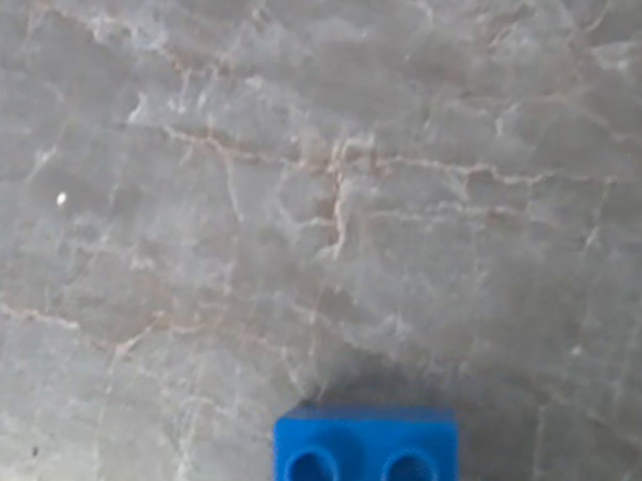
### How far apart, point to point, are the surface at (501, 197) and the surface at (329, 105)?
approximately 3.7 cm

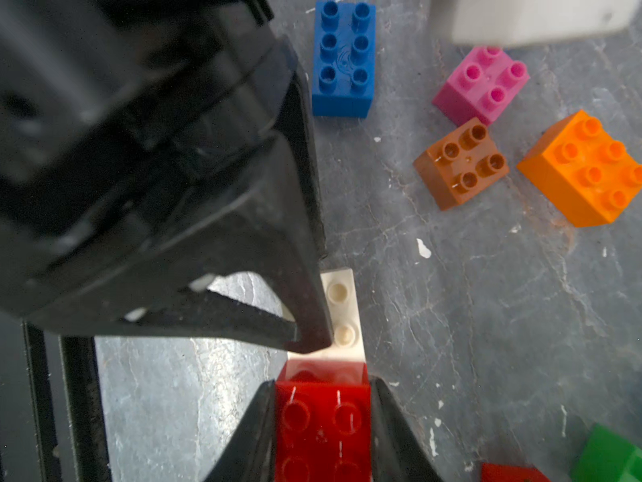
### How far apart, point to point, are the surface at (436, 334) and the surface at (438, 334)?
approximately 0.1 cm

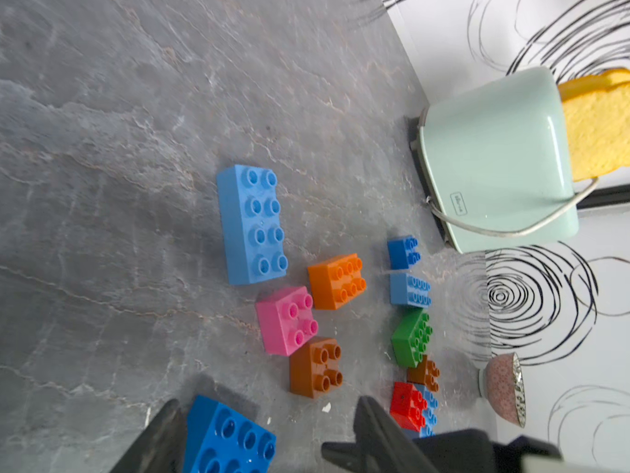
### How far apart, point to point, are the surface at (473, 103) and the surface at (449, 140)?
approximately 5.6 cm

